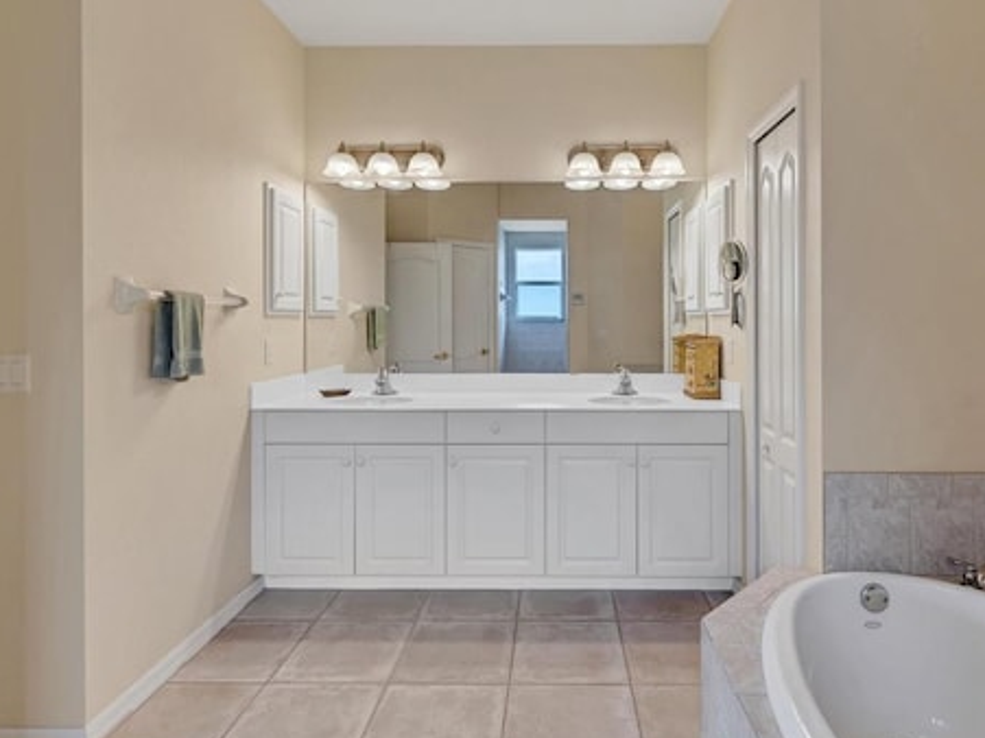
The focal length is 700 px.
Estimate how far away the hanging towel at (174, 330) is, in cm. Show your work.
Edge pixels: (177, 291), (177, 381)
True size ≈ 29.5 cm
Size in pixels = 381 - 291 = 90 px
Distance = focal length * true size / size in pixels = 700 * 29.5 / 90 = 229.4 cm
